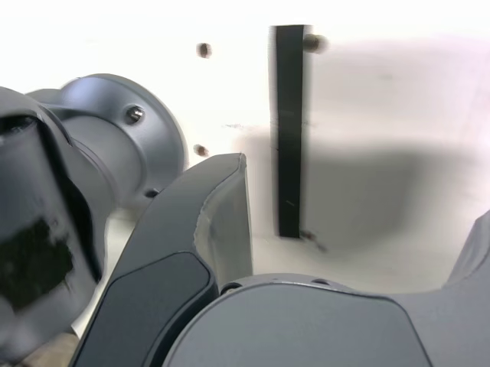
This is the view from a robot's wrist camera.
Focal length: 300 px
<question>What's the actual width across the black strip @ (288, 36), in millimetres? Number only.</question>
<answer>14</answer>
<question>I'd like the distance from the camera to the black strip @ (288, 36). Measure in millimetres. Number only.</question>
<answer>163</answer>
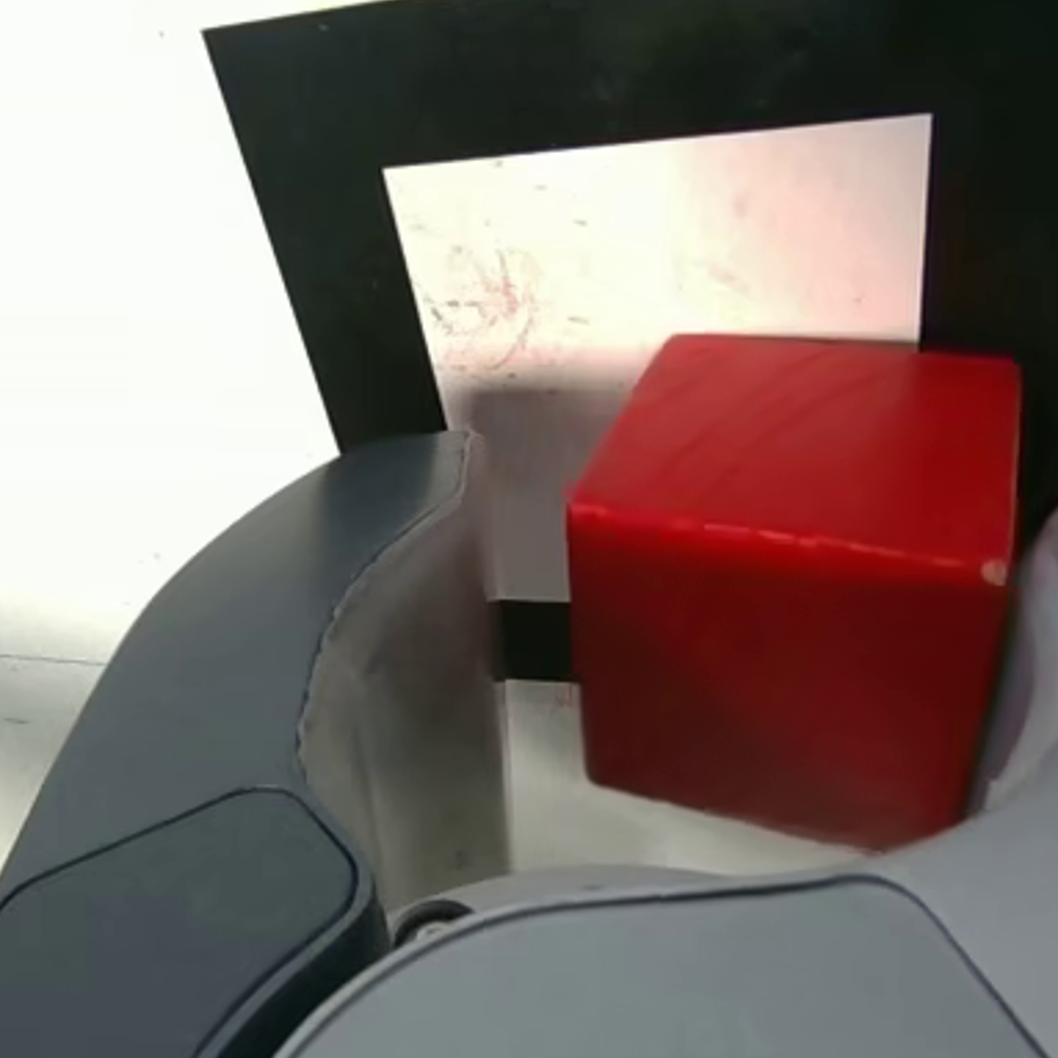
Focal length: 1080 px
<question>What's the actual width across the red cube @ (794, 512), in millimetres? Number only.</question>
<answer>41</answer>
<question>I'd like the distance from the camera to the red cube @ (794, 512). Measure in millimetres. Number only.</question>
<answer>103</answer>
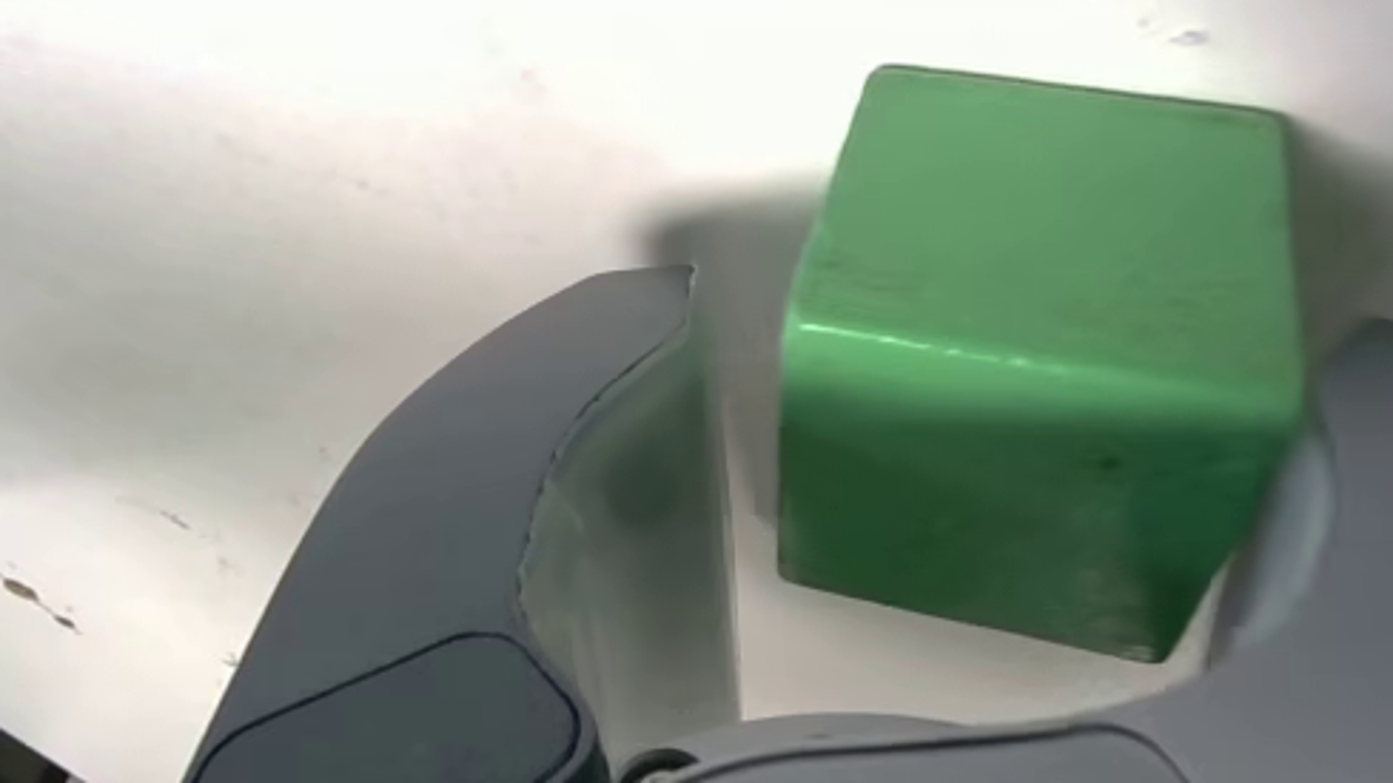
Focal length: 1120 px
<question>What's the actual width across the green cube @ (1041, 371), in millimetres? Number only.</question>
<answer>40</answer>
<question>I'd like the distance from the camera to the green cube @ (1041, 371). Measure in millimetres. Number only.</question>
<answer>88</answer>
